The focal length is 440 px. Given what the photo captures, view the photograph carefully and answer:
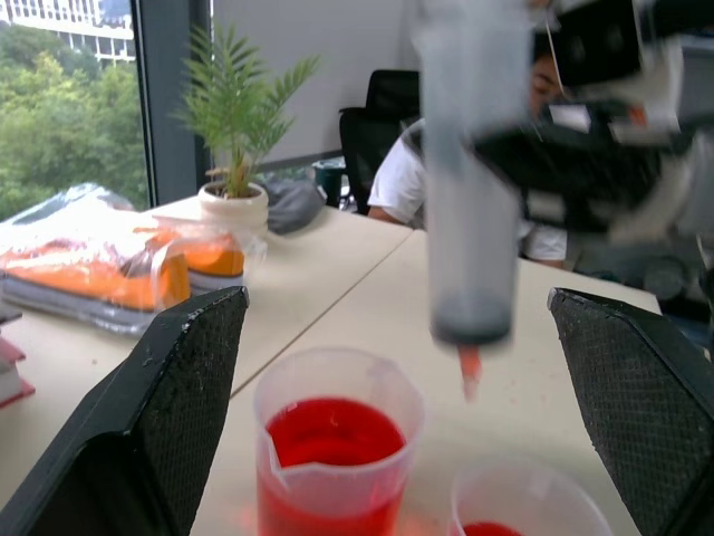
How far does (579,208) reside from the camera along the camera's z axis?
0.192 m

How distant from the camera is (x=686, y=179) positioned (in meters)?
0.201

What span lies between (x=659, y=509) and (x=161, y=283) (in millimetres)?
400

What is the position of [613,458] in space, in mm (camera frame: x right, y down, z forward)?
(44, 33, 76)

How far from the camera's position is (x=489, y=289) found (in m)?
0.193

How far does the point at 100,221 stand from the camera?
1.466ft

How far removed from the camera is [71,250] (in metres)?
0.428

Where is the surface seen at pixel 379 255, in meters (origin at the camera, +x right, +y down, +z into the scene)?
(0.033, -0.017, 0.658)

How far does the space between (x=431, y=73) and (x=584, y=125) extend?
0.062 m

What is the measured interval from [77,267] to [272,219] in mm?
291

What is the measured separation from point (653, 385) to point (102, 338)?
43.4cm

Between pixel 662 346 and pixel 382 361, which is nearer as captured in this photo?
pixel 662 346

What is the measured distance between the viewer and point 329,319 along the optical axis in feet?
1.588

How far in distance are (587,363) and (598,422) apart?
0.036 ft

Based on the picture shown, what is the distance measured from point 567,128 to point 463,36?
0.052 metres

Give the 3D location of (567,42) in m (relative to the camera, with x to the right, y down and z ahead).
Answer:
(0.100, -0.107, 0.210)

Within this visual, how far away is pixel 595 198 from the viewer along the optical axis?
0.184m

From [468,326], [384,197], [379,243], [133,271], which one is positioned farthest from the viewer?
[384,197]

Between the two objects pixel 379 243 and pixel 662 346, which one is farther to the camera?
pixel 379 243

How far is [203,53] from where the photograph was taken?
56.6cm

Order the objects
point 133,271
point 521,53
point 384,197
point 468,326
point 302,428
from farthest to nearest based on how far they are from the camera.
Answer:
point 384,197
point 133,271
point 302,428
point 468,326
point 521,53

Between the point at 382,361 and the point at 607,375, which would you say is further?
the point at 382,361

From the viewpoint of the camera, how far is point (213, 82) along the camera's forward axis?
0.508 meters
